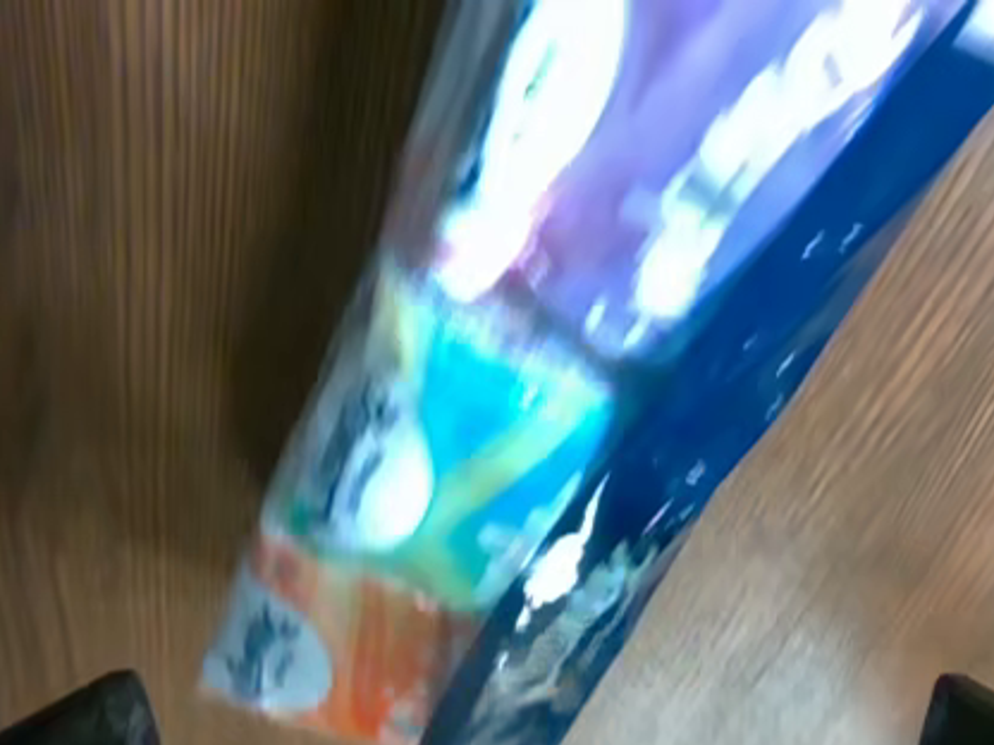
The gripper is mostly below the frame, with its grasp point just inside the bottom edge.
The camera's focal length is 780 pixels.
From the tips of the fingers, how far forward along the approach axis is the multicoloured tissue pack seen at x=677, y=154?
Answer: 1.3 centimetres
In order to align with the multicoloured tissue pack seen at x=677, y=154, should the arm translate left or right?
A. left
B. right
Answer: B.
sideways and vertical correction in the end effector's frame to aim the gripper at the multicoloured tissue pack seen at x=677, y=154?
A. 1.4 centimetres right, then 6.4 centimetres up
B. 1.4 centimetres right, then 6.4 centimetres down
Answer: A.
